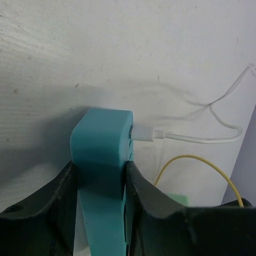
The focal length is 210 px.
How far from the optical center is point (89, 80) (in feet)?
0.521

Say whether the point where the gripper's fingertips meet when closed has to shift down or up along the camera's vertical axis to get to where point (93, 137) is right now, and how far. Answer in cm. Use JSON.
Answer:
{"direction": "up", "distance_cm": 2.0}

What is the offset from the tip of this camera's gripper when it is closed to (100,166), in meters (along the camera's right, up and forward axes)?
(0.000, 0.002, -0.017)

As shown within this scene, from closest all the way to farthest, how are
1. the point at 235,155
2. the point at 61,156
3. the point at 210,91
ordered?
the point at 61,156
the point at 210,91
the point at 235,155

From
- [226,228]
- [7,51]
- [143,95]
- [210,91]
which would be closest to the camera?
[226,228]

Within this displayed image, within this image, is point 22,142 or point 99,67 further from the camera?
point 99,67

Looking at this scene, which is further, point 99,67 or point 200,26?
point 200,26

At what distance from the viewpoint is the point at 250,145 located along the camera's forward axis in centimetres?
61.8

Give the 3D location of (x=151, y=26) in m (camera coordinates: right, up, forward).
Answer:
(0.021, 0.094, 0.192)

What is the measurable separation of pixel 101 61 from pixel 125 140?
6.7 centimetres

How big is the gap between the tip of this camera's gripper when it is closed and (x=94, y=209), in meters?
0.034

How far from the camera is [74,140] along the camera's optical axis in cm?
12.7

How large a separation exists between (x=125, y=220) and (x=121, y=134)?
69 millimetres

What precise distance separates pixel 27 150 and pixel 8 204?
0.131 feet

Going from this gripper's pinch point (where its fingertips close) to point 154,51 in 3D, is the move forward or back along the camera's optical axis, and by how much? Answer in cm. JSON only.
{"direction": "forward", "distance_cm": 5.8}

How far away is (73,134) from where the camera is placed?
0.127 m

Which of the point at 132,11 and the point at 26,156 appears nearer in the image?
the point at 26,156

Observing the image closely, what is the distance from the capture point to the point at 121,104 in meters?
0.192

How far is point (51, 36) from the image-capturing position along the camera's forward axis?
12.9cm

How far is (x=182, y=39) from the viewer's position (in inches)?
9.22

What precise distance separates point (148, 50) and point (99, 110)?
0.085 meters

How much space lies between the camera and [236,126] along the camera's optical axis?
482mm

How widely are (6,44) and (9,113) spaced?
39mm

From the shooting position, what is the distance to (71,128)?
159mm

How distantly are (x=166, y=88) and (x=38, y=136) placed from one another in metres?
0.153

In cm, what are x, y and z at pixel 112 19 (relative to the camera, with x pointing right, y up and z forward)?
(-1.2, 8.3, 15.9)

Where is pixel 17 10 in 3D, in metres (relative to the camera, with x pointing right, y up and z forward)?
(-0.061, 0.065, 0.111)
